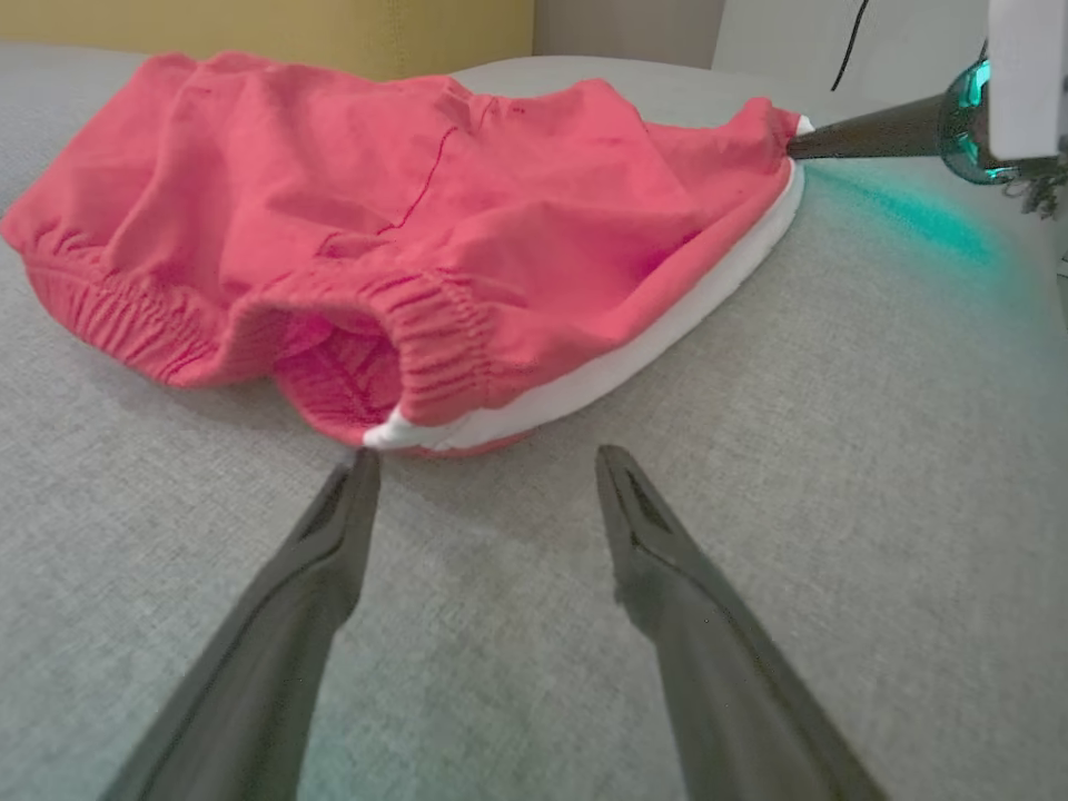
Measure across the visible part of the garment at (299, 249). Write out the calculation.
Real span ≈ 22.8 cm
Edges: (1, 227), (738, 283)
Apparent span = √((738 − 1)² + (283 − 227)²) = 739 px
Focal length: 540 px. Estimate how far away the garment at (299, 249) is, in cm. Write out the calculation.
Distance from the camera = focal length × real span ÷ apparent span = 540 × 22.8 ÷ 739 = 16.7 cm
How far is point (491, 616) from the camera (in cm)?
11.0
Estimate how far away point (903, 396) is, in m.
0.162
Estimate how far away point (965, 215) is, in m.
0.248
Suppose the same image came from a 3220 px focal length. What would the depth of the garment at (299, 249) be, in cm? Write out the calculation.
Distance from the camera = focal length × real span ÷ apparent span = 3220 × 22.8 ÷ 739 = 99.3 cm
